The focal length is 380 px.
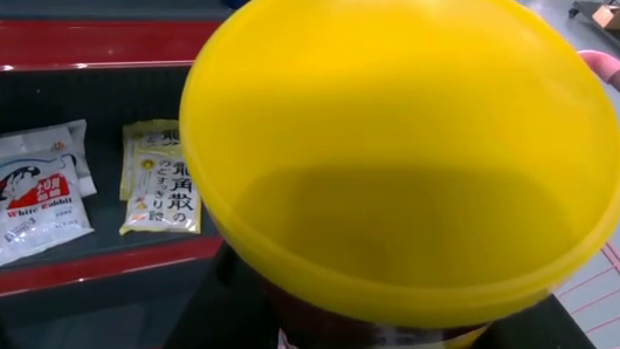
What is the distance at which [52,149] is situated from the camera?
0.690m

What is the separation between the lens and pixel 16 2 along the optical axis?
1.099 feet

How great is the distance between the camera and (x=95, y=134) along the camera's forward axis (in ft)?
2.552

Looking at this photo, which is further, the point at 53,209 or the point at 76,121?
the point at 76,121

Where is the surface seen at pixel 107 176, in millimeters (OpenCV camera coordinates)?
(-376, 4, 723)

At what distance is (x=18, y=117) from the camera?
0.737 metres

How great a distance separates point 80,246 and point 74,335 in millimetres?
411

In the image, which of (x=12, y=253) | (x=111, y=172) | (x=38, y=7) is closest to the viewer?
(x=38, y=7)

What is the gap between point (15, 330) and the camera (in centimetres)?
89.8

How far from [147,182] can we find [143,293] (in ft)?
1.362

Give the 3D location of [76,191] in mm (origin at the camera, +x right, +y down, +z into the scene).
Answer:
(-397, 30, 665)

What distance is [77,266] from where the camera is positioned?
63.7 cm

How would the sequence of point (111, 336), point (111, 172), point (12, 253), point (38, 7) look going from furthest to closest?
point (111, 336)
point (111, 172)
point (12, 253)
point (38, 7)

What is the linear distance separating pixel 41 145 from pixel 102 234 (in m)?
0.195

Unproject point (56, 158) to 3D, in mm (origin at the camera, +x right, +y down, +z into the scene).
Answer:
(-440, -27, 682)

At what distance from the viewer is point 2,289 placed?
0.612 metres

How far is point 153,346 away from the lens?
0.911 m

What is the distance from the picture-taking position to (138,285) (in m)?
0.983

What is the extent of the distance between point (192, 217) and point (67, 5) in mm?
408

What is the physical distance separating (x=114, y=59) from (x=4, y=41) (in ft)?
0.258

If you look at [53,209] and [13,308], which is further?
[13,308]

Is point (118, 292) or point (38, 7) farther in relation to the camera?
point (118, 292)

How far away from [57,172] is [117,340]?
0.466m
